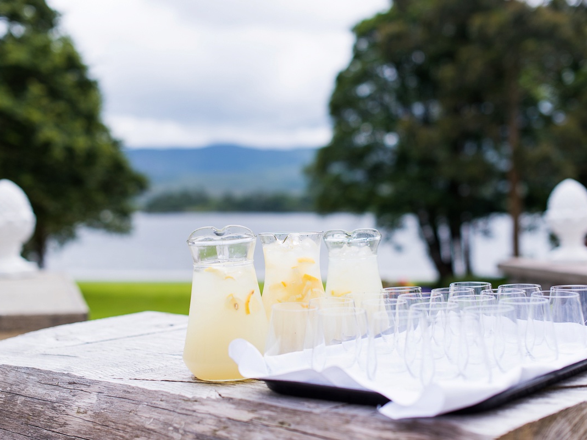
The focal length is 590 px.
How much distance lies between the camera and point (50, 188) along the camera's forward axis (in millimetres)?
10462

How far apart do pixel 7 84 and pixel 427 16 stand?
7.46m

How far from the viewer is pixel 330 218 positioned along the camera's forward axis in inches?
528

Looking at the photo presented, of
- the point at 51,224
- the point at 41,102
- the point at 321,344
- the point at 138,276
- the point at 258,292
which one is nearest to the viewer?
the point at 321,344

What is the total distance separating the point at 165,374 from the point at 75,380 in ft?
0.70

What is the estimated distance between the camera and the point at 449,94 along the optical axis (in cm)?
1098

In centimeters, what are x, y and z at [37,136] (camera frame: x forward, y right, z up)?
(924, -397, 130)

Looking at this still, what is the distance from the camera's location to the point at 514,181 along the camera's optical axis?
34.6ft

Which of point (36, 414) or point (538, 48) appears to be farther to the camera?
point (538, 48)

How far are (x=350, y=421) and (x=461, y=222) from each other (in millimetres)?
12019

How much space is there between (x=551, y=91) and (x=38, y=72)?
9.87 metres

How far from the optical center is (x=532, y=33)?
31.9 ft

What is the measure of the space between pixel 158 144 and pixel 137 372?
25.8 meters

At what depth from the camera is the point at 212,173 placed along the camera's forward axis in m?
27.9

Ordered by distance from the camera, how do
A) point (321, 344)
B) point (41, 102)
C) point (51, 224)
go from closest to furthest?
point (321, 344), point (41, 102), point (51, 224)

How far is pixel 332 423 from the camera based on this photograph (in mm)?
963

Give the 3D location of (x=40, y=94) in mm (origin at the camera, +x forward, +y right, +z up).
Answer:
(9656, -4092, 2040)

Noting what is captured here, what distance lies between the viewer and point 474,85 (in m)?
10.6

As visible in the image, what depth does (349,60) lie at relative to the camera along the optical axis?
1348cm

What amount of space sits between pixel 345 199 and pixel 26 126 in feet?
20.7

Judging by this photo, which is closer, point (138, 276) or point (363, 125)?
point (363, 125)

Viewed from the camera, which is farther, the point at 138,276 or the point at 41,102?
the point at 138,276

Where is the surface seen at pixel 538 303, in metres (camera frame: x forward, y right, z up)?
(1.16, 0.48, -0.16)
